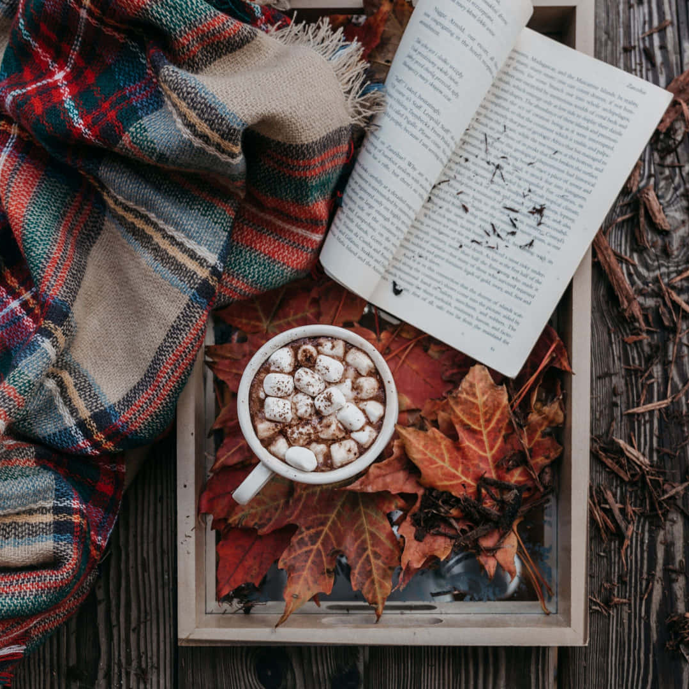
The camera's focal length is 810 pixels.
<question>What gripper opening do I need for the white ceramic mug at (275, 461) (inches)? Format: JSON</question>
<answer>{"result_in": 3.6}</answer>
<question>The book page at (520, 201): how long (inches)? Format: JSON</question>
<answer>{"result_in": 8.1}</answer>
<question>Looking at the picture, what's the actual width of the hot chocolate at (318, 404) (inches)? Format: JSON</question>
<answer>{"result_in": 3.2}</answer>
